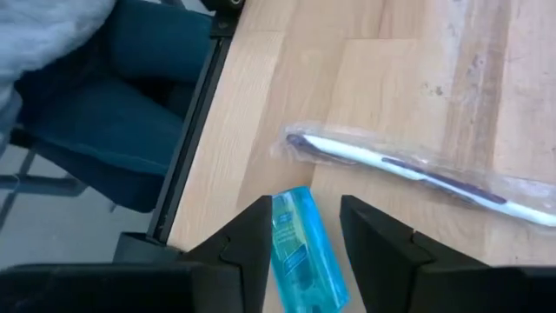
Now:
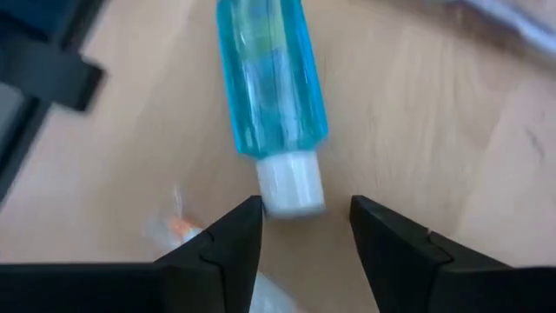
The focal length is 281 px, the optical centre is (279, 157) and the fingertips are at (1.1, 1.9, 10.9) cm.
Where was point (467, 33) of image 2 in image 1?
[439, 200]
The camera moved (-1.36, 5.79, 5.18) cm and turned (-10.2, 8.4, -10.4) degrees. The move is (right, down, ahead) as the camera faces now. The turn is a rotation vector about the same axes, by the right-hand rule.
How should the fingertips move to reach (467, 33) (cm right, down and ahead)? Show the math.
In image 1: (439, 200)
Lens distortion: small
With the camera's turn undone = (439, 200) rotated by (10.2, -8.4, 10.4) degrees = (381, 171)
Shift in y = 171 - 33 = 138 px
Pixels from centre = 171 - 157 = 14 px
Depth = (focal length * move down - pixels from centre * move ahead) / shift = (281 * 5.79 - 14 * 5.18) / 138 = (1626.99 - 72.52) / 138 = 1554.47 / 138 = 11.3 cm
Right of the camera = (x - centre x) * depth / focal length = (467 - 279) * 11.3 / 281 = 7.6 cm
Down from the camera = (y - centre y) * depth / focal length = (33 - 157) * 11.3 / 281 = -5.0 cm
From the fingertips = (right, down, depth) - fingertips = (7.6, -5.0, 11.3) - (1.1, 1.9, 10.9) = (6.5, -6.9, 0.4) cm
Between the fingers? no
